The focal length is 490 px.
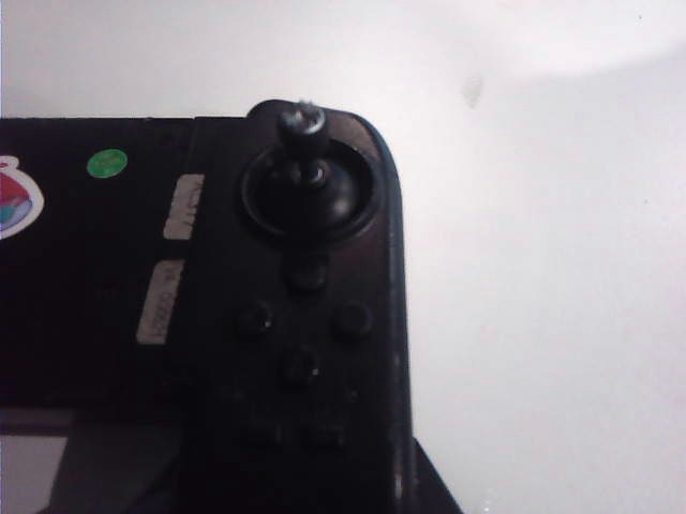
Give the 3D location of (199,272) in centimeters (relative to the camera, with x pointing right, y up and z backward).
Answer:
(-2.9, -0.3, -9.6)

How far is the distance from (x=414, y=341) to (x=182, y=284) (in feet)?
0.205

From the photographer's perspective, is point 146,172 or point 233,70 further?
point 233,70

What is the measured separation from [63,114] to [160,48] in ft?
0.149

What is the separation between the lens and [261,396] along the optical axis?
8.1cm

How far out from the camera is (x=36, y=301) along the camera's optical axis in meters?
0.104

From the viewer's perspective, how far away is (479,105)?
175mm

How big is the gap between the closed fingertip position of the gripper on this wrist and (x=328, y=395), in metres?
0.021

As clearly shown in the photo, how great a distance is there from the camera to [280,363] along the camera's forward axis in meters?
0.084

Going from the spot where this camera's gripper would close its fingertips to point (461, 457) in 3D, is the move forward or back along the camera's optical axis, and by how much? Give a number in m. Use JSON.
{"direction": "forward", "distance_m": 0.018}

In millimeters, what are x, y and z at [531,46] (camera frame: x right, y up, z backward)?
(71, 81, -191)

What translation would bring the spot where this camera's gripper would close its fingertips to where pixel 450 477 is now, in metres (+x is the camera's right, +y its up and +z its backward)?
(0.032, -0.014, -0.016)

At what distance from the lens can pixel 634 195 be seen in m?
0.153

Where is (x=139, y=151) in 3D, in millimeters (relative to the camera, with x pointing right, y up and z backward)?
(-54, 27, -127)

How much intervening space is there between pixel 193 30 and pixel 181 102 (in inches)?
1.68

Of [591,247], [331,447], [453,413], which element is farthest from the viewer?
[591,247]

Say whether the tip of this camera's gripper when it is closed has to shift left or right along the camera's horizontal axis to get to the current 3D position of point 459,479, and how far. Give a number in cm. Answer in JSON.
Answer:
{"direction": "right", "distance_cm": 3.4}

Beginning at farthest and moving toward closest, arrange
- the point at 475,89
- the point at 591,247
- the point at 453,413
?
the point at 475,89 > the point at 591,247 > the point at 453,413

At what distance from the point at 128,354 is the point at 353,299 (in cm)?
4.7

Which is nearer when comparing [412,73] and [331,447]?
[331,447]

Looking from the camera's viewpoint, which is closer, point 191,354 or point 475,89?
point 191,354

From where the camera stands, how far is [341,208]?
0.329 ft

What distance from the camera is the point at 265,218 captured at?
10.0cm

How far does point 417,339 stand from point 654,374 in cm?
5.9

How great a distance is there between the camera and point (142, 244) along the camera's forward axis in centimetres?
11.1

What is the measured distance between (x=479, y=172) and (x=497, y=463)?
88mm

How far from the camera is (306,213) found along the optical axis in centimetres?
9.9
